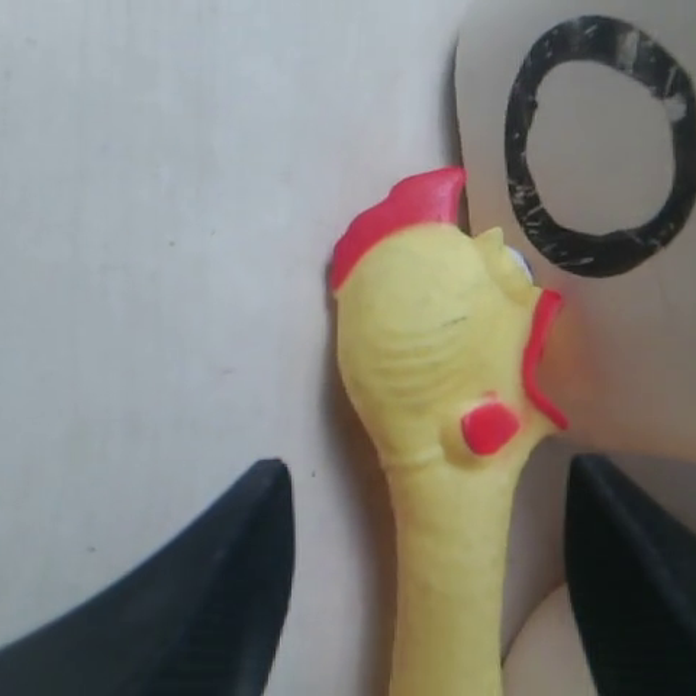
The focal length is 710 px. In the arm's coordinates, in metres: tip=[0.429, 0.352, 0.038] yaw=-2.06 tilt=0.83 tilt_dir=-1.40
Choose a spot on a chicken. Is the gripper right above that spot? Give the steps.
Chicken: at (444, 319)
Spot straight below the gripper: (251, 476)
Offset right in the image: about 0.030 m
Offset up in the image: about 0.037 m
Image right, in the arm's axes = (cos(yaw), sin(yaw)) = (cos(-2.06), sin(-2.06)) = (-0.470, -0.883)
Image up, in the arm's axes = (-sin(yaw), cos(yaw)) = (0.883, -0.470)
Move = offset right * image right + offset up * image up = 0.030 * (-0.470, -0.883) + 0.037 * (0.883, -0.470) = (0.019, -0.044) m
New position = tip + move = (0.429, 0.352) + (0.019, -0.044) = (0.448, 0.308) m
Distance to move = sqrt(0.019^2 + (-0.044)^2) = 0.048 m
Lined up (within 0.02 m)? 0.048 >= 0.02, so no
